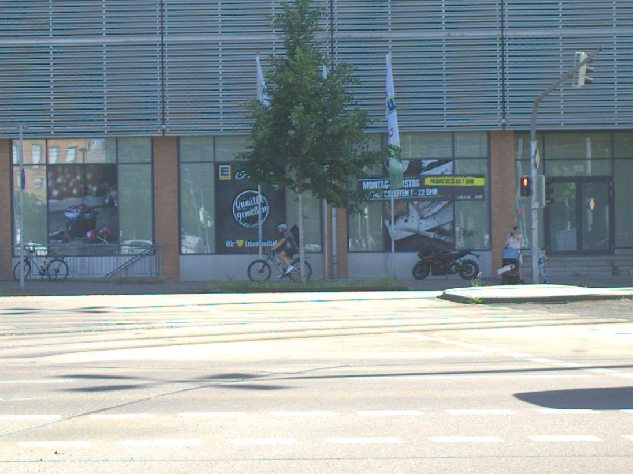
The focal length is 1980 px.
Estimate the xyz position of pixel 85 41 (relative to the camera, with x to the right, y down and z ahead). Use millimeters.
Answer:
(-7302, -6142, 62531)

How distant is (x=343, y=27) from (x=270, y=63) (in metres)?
2.55

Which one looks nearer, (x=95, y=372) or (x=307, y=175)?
(x=95, y=372)

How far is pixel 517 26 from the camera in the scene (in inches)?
2462

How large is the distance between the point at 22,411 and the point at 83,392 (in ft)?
4.79

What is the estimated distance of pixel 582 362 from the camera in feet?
67.0

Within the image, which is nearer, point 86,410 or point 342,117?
point 86,410

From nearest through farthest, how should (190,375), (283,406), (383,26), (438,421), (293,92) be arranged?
(438,421), (283,406), (190,375), (293,92), (383,26)

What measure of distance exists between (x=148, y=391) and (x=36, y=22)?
47.1 m

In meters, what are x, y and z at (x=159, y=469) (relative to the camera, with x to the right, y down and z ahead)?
(-0.95, 1.40, 11.96)

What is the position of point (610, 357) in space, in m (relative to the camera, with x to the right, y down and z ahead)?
(3.15, 1.28, 21.31)

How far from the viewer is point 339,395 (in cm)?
1649

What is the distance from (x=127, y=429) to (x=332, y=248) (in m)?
49.1

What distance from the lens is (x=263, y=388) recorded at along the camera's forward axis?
56.6ft

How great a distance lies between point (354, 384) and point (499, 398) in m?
1.61

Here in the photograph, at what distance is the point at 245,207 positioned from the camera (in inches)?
2486

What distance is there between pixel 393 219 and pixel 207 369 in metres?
43.9

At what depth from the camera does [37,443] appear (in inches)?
525

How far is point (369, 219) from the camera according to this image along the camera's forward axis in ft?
207

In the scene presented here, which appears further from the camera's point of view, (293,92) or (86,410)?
(293,92)

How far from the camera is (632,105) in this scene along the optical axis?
62413mm

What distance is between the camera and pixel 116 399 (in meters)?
16.3

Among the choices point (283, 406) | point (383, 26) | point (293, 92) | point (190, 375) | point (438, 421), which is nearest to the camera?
point (438, 421)
